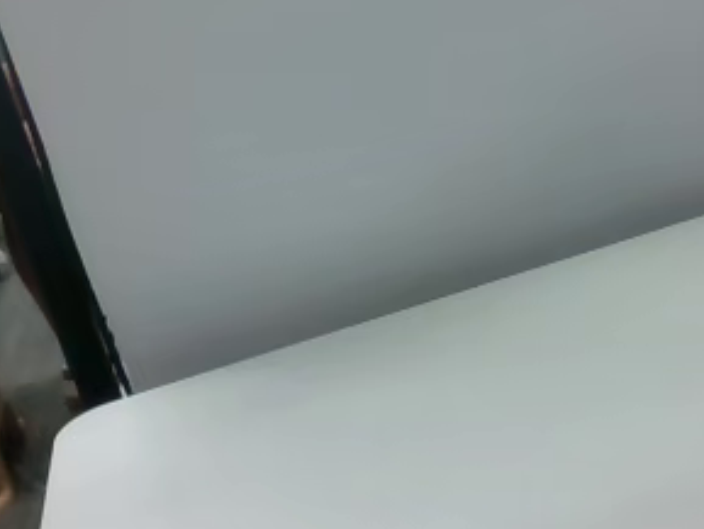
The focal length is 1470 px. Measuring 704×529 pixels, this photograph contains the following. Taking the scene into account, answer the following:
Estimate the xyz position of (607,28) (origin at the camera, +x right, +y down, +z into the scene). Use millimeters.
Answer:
(138, -128, 795)

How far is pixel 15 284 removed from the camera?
3.529 metres

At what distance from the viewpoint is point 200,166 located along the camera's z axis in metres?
0.815

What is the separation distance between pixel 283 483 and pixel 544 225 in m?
0.251

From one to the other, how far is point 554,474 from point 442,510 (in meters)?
0.048

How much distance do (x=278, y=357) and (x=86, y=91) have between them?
177 mm

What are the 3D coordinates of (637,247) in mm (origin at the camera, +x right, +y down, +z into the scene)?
(154, -9, 798)

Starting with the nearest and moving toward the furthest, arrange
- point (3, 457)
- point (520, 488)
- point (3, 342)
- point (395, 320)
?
point (520, 488)
point (395, 320)
point (3, 457)
point (3, 342)

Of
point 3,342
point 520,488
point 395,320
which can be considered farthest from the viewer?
point 3,342

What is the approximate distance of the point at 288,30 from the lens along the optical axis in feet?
2.583

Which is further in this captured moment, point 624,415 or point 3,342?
point 3,342

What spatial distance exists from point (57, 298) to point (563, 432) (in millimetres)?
700

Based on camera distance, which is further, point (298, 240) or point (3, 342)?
point (3, 342)

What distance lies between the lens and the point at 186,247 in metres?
0.833

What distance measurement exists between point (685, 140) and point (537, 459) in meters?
0.273

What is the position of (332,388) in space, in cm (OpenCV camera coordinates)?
(-1.0, 6.3, 74.4)

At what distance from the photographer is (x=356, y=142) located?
812mm

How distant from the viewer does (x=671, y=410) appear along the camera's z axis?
626 mm

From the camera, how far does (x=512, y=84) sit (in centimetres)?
80.4

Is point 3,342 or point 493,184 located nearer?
point 493,184

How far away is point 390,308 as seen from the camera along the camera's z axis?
849 mm

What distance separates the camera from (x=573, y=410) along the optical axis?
0.650 meters

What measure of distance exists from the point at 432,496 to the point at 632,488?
0.086 metres
